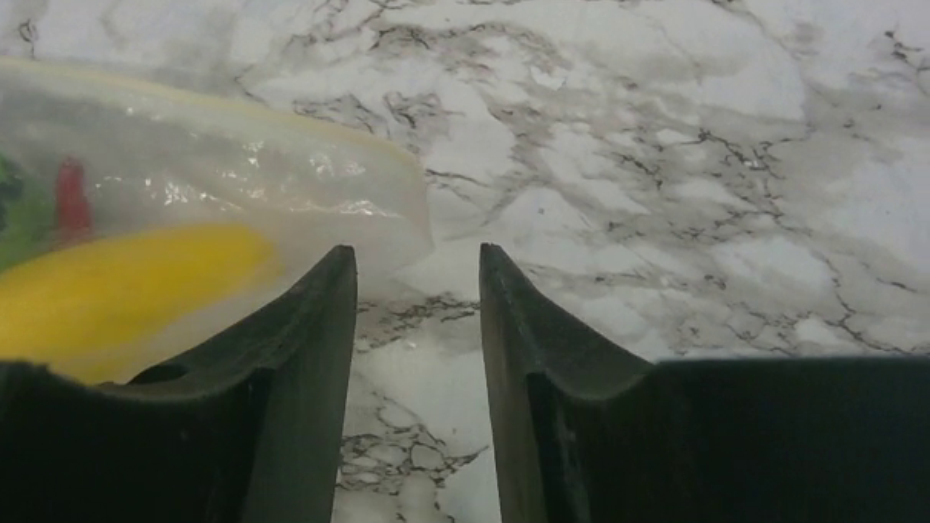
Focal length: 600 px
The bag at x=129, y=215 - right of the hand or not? No.
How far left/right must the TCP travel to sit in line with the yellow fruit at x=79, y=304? Looks like 10.6 cm to the left.
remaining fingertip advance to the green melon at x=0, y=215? The green melon at x=0, y=215: 4.7 cm.
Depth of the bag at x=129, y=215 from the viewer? Maybe 22.8 cm.
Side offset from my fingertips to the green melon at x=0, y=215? Something like 15.0 cm to the left.
